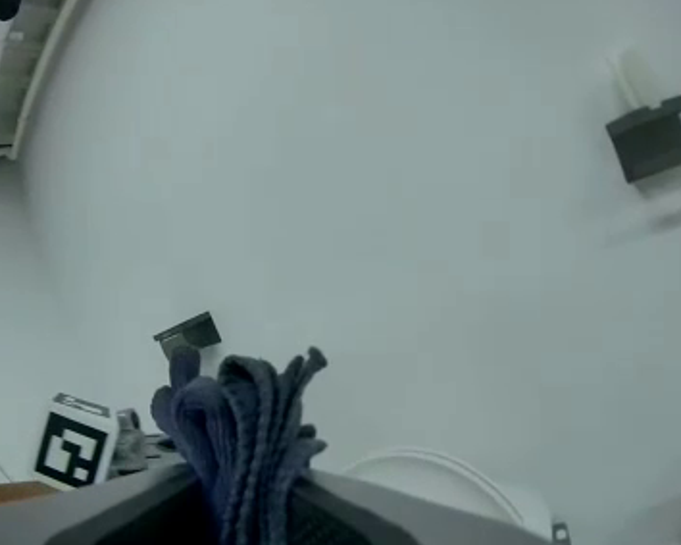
Between the cloth seen at (245,445) and the spot at (39,253), the more distant from the lens is the spot at (39,253).
Between the spot at (43,380) and the spot at (329,432), the more distant from the lens is the spot at (43,380).
The spot at (206,401) has a depth from the camera of 8.4 cm.
The camera's distance to the spot at (181,101) comes out to 67.4 cm.
Looking through the camera, the spot at (126,253) is about 83.3 cm away.
